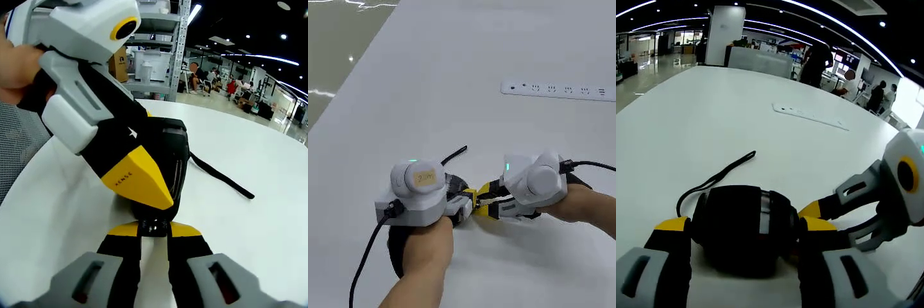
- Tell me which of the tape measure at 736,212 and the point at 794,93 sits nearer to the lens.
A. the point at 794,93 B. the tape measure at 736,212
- B. the tape measure at 736,212
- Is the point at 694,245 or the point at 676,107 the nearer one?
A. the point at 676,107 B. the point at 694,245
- B. the point at 694,245
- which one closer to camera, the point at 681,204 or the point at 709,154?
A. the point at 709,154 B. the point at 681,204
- B. the point at 681,204
